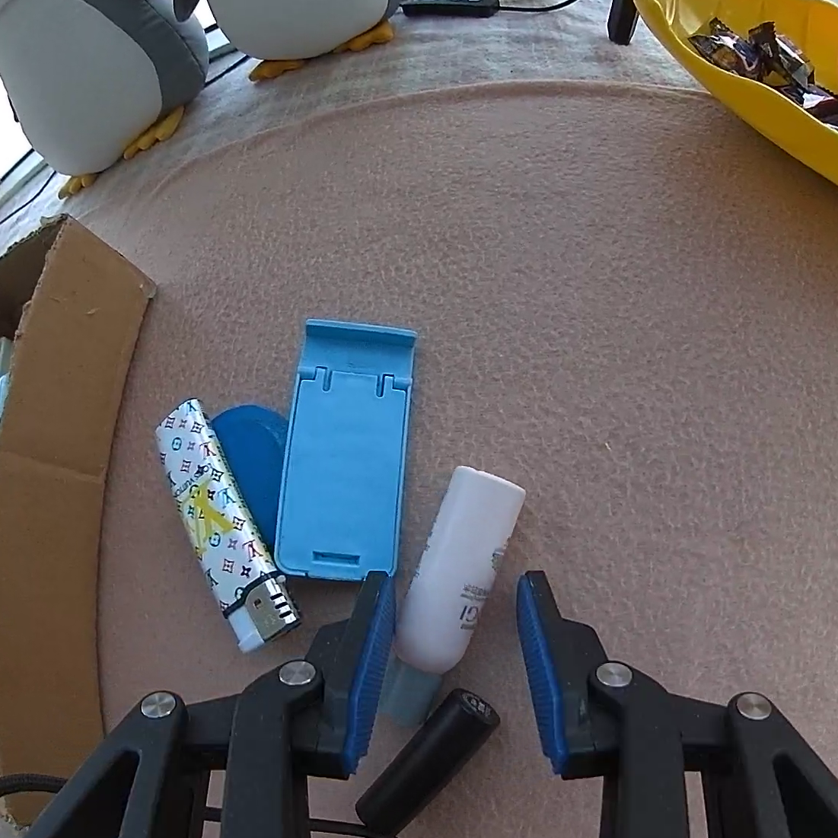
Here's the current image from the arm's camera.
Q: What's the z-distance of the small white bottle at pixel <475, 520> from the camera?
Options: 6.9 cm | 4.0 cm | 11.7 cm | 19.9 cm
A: 11.7 cm
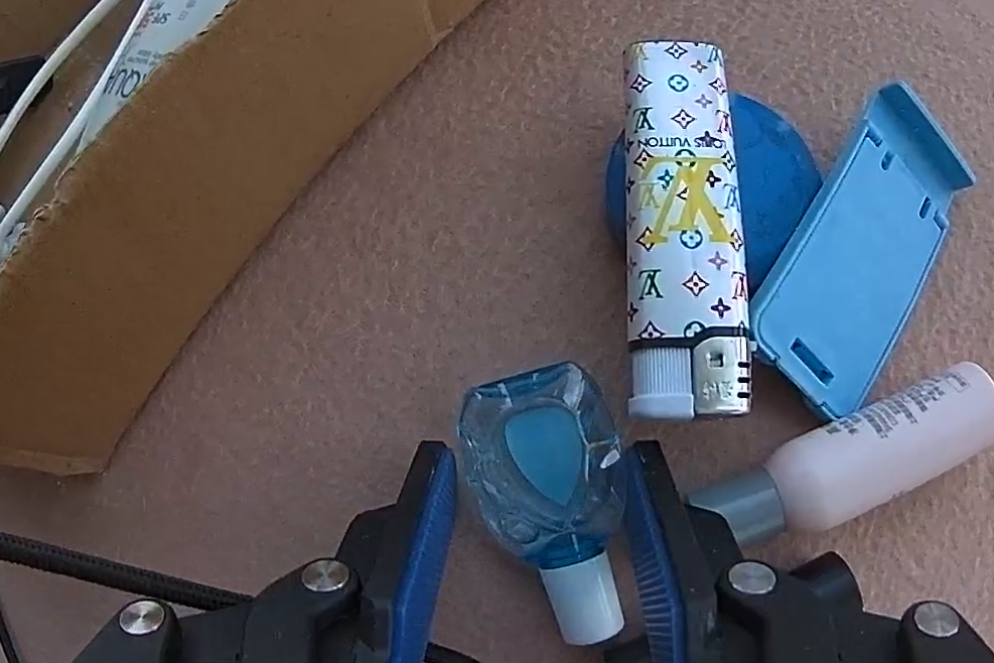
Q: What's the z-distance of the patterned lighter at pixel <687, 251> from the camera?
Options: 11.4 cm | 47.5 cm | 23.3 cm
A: 11.4 cm
